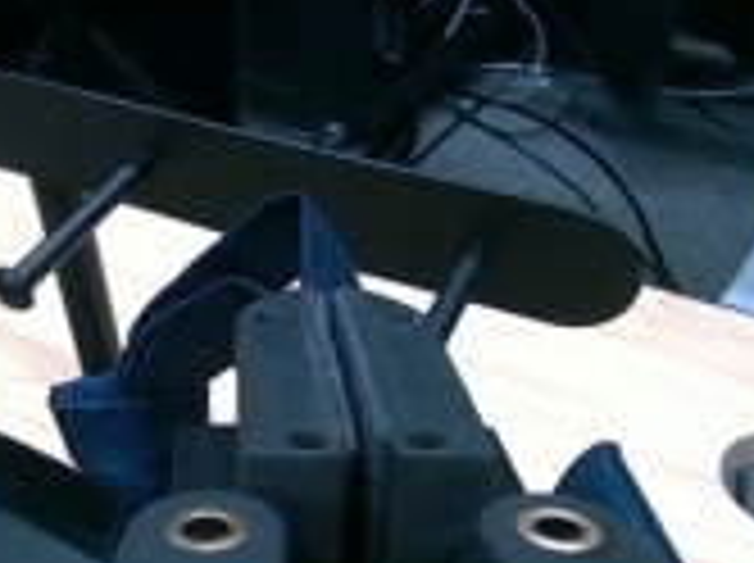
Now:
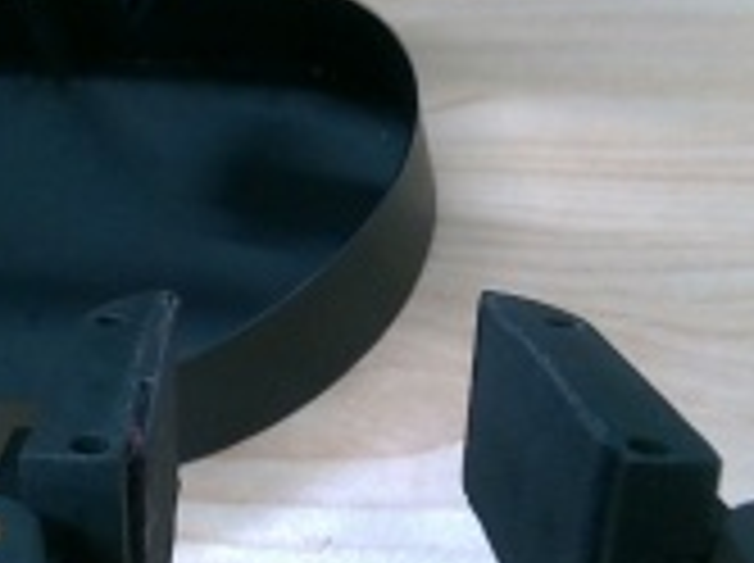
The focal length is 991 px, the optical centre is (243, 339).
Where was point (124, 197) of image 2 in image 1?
out of view
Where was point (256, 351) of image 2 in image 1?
out of view
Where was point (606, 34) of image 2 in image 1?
out of view
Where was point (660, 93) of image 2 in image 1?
out of view
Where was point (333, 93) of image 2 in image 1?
out of view
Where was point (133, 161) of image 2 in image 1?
out of view
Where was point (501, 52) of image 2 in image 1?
out of view
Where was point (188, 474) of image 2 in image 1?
out of view
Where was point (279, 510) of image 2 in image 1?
out of view
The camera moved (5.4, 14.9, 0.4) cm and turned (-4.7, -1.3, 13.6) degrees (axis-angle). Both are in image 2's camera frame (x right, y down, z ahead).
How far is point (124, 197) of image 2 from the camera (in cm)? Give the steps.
Same point in image 1: out of view, so can't triangulate
Depth ≈ 27.7 cm
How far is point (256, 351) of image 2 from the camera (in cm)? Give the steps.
Same point in image 1: out of view, so can't triangulate
Depth ≈ 19.4 cm
